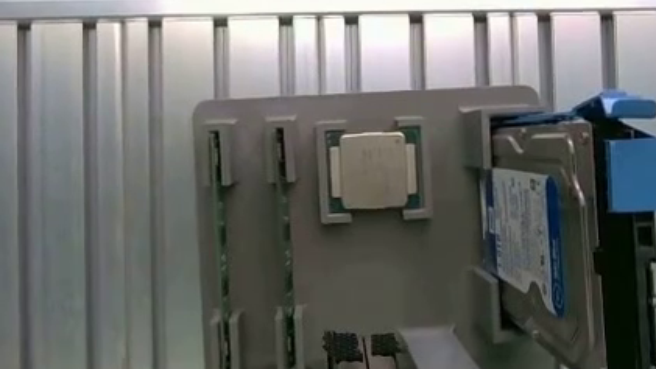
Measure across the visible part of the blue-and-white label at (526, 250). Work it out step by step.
Actual size ≈ 5.7 cm
Endpoints: (523, 172), (528, 293)
Size in pixels = √((528 − 523)² + (293 − 172)²) = 121 px
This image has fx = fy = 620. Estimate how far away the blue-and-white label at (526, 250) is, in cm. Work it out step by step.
Depth = focal length × actual size ÷ size in pixels = 620 × 5.7 ÷ 121 = 29.2 cm
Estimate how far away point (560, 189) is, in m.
0.248
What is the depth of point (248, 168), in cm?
36.3
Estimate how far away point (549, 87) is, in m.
0.380
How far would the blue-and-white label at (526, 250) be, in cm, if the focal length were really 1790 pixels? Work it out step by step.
Depth = focal length × actual size ÷ size in pixels = 1790 × 5.7 ÷ 121 = 84.3 cm
